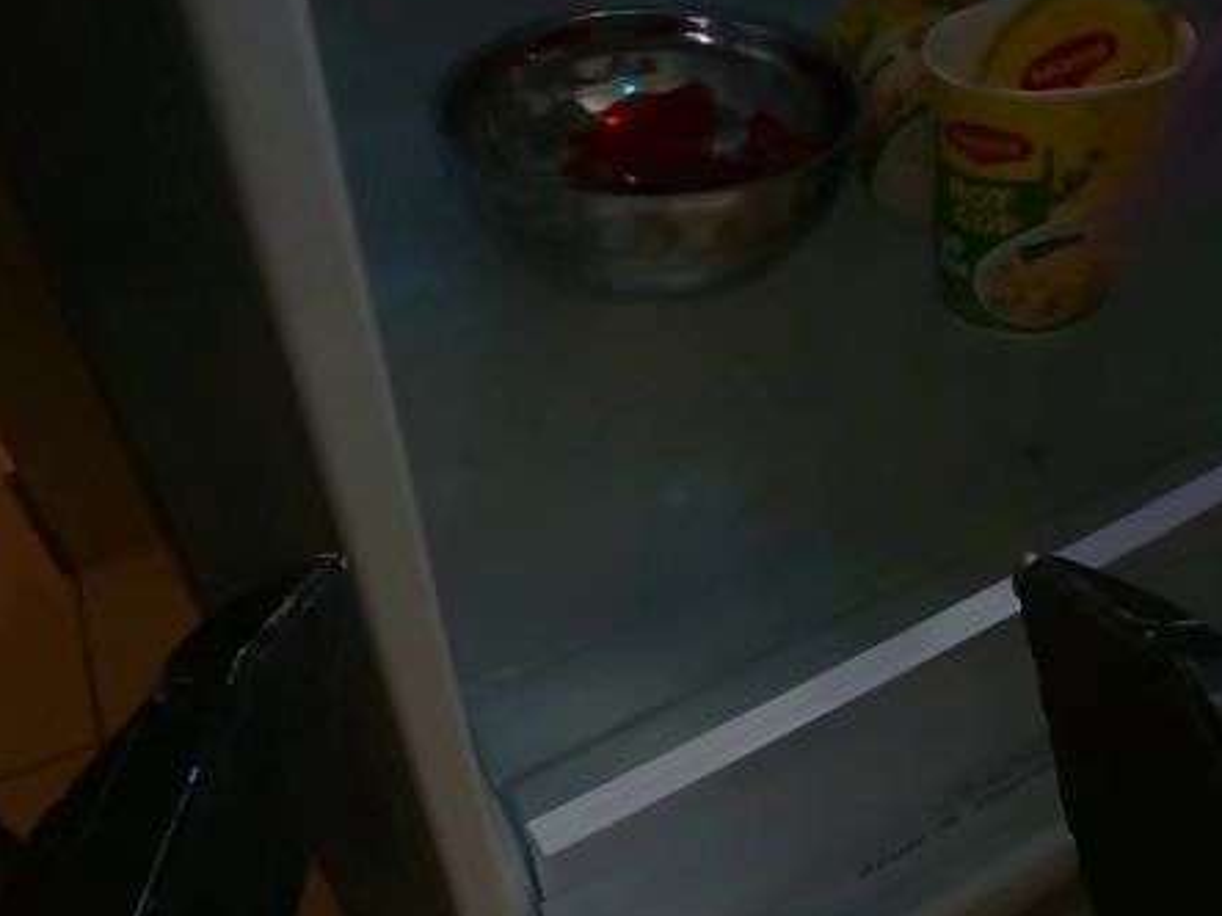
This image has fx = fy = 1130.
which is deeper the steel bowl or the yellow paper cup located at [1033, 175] the steel bowl
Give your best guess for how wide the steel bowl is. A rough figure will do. 163 mm
